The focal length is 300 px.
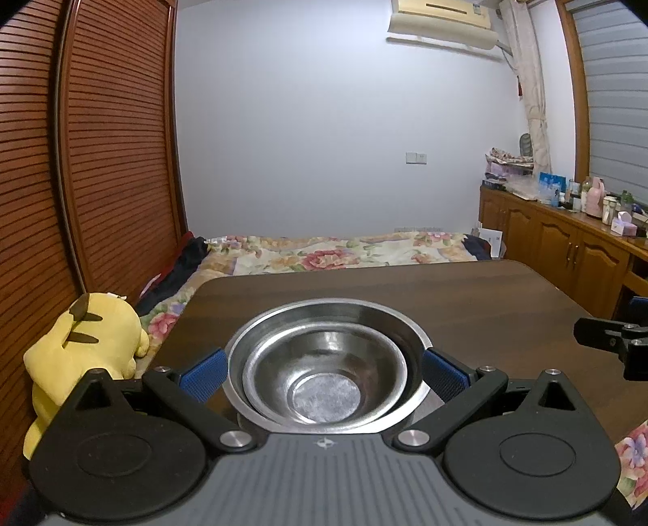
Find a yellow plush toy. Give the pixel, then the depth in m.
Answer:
(85, 348), 0.495 m

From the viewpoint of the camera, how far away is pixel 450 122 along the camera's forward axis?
1957 mm

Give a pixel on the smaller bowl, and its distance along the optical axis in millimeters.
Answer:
[324,390], 251 millimeters

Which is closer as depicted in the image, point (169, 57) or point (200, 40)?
point (169, 57)

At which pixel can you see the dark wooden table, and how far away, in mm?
(446, 300), 447 mm

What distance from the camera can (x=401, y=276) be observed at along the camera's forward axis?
531 millimetres

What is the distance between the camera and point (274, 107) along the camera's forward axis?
1895 millimetres

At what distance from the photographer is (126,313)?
616 millimetres

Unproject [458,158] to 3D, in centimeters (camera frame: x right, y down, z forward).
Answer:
(103.4, -96.5, 207.1)

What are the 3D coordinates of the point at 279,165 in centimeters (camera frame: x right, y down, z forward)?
(-34.9, -84.8, 207.9)

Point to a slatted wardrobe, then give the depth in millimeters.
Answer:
(81,162), 586 millimeters

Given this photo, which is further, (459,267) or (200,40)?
(200,40)

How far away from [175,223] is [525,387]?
1452mm

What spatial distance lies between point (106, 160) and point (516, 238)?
2.233 meters

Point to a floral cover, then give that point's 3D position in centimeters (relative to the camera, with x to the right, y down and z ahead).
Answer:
(332, 255), at (2.7, -11.6, 138.2)

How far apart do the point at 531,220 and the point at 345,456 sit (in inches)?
78.84

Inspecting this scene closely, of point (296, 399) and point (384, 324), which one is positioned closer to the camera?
point (296, 399)

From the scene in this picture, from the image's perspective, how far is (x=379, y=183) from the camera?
2159 millimetres

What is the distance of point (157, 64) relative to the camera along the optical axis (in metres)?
0.884

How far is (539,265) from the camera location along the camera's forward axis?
1.499 meters

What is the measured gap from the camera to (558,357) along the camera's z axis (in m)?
0.291

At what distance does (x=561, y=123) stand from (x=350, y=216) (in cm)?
181.3
